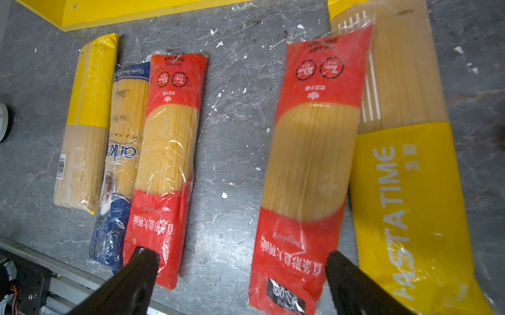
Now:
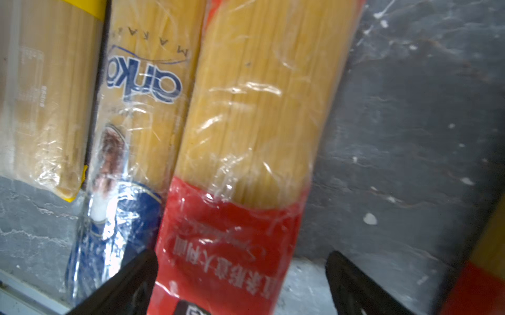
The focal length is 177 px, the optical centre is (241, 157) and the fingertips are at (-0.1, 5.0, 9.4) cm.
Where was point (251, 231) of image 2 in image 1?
[160, 205]
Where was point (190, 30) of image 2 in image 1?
[137, 129]
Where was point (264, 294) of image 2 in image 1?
[168, 232]
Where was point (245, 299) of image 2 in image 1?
[160, 236]
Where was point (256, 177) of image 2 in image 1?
[160, 182]
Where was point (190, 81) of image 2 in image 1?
[139, 148]
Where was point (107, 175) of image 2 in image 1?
[107, 193]
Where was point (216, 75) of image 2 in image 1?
[146, 144]
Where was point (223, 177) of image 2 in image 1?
[149, 184]
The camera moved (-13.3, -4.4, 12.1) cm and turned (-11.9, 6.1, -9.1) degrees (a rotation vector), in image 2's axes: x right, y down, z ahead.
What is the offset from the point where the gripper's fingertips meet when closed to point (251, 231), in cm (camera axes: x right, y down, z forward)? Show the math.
In image 1: (160, 205)
Lens distortion: small
With the camera's turn undone = (160, 205) rotated by (11.9, -6.1, 9.1) degrees = (135, 154)
Disparity in x = 135 - 251 = -116 px
Pixels from centre = 135 - 241 = -106 px
Depth = (focal length · move right - pixels from centre · move ahead) / disparity = (177 · (-13.3) - (-106) · 12.1) / (-116) = (-2354.1 - (-1282.6)) / (-116) = -1071.5 / (-116) = 9.2 cm
Right of the camera ≈ 0.5 cm
Down from the camera ≈ 3.6 cm
Offset = (right, down, depth) - fingertips = (0.5, 3.6, 9.2) - (-0.1, 5.0, 9.4) = (0.6, -1.4, -0.2) cm
If I closed now, would that point be between the fingertips? maybe
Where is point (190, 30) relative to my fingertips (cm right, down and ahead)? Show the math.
In image 1: (137, 129)
Lens distortion: small
With the camera's turn undone = (137, 129) rotated by (11.9, -6.1, 9.1) degrees = (111, 65)
Disparity in x = 111 - 190 = -79 px
Pixels from centre = 111 - 241 = -130 px
Depth = (focal length · move right - pixels from centre · move ahead) / disparity = (177 · (-13.3) - (-130) · 12.1) / (-79) = (-2354.1 - (-1573)) / (-79) = -781.1 / (-79) = 9.9 cm
Right of the camera ≈ -2.8 cm
Down from the camera ≈ -6.7 cm
Offset = (right, down, depth) - fingertips = (-2.8, -6.7, 9.9) - (-0.1, 5.0, 9.4) = (-2.7, -11.7, 0.5) cm
If I closed now, would that point be between the fingertips? no
